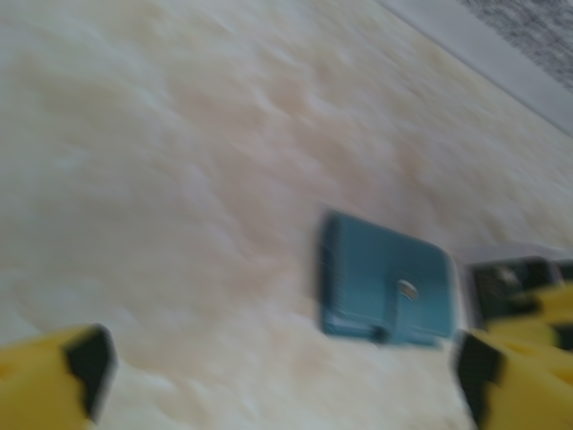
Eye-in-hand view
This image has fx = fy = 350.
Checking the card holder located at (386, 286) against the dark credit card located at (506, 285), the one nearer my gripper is the card holder.
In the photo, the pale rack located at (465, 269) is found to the right of the gripper.
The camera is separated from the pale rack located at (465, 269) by 30.5 cm.
